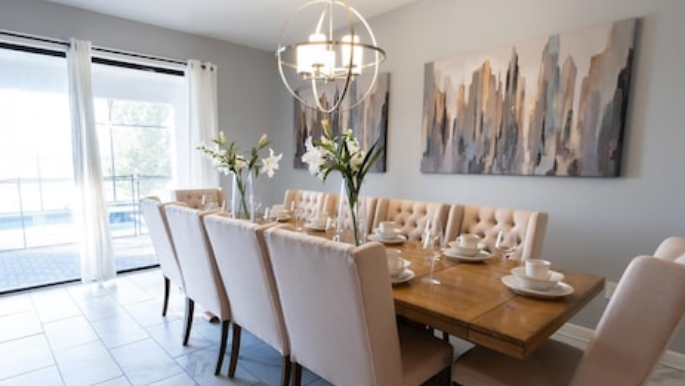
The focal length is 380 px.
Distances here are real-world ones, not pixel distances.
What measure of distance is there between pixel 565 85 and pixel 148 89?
3.93 meters

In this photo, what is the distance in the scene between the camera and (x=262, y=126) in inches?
197

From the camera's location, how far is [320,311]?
1.41m

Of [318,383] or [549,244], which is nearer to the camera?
[318,383]

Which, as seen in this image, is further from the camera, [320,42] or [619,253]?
[619,253]

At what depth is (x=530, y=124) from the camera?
2.93 m

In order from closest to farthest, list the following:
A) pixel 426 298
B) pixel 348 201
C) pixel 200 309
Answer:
pixel 426 298 → pixel 348 201 → pixel 200 309

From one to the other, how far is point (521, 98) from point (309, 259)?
2.32 metres

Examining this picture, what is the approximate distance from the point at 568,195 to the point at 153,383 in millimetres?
2962

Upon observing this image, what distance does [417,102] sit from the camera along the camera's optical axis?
11.8 feet

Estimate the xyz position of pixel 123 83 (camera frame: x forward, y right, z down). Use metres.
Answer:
(3.93, -2.36, -1.17)

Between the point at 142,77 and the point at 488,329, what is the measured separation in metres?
4.25

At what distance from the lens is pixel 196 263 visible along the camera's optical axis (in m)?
2.12

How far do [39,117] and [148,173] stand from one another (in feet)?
4.13

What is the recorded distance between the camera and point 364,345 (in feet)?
4.30

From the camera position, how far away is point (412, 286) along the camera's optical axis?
1.62 meters

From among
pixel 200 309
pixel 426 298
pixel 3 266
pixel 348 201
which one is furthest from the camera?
pixel 3 266

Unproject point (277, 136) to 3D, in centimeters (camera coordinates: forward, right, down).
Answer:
(508, -90, -74)

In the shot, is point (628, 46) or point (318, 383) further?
point (628, 46)

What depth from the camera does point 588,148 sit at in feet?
8.83

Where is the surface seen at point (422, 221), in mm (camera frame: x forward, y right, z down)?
(2730, 543, 207)

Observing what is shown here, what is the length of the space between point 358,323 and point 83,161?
11.1ft

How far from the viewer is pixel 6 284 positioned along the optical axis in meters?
3.42
